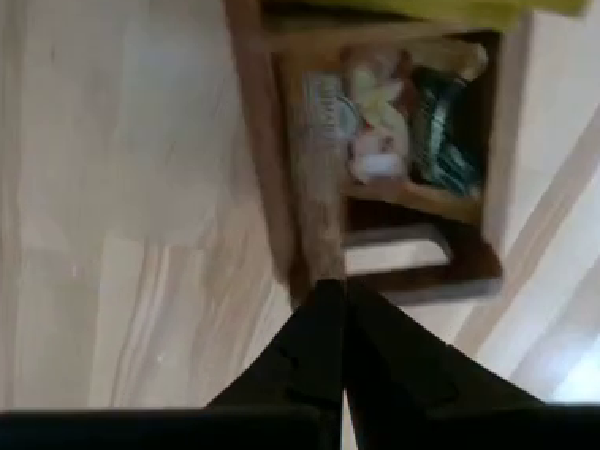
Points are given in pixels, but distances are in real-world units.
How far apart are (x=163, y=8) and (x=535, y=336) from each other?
0.240 m

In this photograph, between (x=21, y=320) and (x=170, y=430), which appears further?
(x=21, y=320)

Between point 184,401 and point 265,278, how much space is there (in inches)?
4.09

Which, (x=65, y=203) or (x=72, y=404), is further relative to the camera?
(x=72, y=404)

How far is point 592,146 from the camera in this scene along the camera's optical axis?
20.7cm

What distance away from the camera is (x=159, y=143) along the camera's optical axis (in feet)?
0.646

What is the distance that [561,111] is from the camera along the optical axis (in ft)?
0.647

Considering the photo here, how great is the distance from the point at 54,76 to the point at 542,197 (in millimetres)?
200

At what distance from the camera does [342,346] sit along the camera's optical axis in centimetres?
7.5

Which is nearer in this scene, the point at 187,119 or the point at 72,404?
the point at 187,119

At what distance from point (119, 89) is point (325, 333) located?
0.142 meters

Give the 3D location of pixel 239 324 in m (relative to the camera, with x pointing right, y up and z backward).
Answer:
(-0.030, -0.049, -0.257)

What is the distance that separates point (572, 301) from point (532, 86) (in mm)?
125

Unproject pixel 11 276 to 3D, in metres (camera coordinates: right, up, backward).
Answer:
(-0.131, -0.023, -0.232)

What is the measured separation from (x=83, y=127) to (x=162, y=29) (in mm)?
50

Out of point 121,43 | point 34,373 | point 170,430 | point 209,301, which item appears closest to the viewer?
point 170,430

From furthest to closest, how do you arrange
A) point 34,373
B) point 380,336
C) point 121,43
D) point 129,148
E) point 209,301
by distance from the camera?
point 34,373, point 209,301, point 129,148, point 121,43, point 380,336

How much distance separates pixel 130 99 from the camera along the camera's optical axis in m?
0.186

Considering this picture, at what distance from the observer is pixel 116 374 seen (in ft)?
0.901

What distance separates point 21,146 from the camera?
19.5cm

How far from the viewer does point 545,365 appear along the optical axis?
0.945ft

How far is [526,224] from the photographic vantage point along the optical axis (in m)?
0.229

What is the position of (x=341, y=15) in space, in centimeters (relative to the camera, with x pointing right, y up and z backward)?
(1.0, 5.3, -12.7)
